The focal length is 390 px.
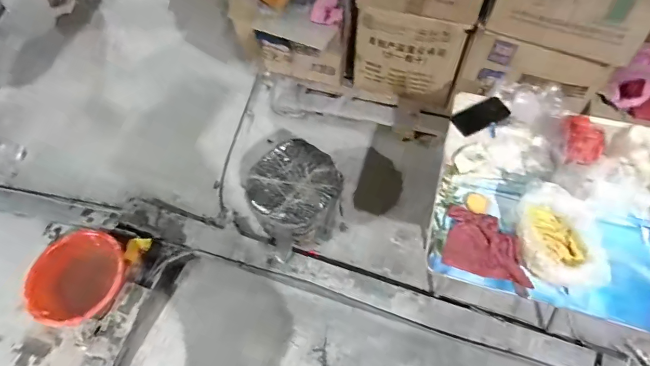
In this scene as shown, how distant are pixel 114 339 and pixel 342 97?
1273mm

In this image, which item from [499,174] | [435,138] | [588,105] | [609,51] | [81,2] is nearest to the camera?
[499,174]

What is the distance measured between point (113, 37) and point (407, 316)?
2411mm

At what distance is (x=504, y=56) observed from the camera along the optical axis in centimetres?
130.9

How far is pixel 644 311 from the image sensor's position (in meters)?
0.896

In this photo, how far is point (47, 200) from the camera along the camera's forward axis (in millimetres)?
1608

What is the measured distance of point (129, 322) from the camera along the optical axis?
1.342 metres

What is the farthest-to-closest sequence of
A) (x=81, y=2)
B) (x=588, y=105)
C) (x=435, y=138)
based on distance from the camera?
(x=81, y=2) > (x=435, y=138) > (x=588, y=105)

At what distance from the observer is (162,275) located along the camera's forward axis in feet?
4.741

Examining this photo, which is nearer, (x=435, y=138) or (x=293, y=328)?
(x=293, y=328)

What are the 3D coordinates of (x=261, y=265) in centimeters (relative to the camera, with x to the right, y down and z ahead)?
(-23.5, 30.5, 143.8)

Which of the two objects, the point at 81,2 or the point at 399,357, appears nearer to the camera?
the point at 399,357

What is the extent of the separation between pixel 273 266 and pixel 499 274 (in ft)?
2.646

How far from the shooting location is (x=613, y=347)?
122.9 cm

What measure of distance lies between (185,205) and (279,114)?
597mm

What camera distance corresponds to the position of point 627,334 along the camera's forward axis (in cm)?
123.4

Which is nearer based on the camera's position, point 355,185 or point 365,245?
point 365,245

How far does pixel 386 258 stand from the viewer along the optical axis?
1.445 m

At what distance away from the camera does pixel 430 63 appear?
1.469m

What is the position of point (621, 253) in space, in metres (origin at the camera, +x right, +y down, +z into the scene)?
(0.726, 0.172, 0.946)

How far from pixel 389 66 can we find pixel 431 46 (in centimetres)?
17.6

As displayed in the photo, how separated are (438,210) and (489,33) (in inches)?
26.40

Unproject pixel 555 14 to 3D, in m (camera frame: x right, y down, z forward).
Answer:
(0.688, -0.504, 1.156)
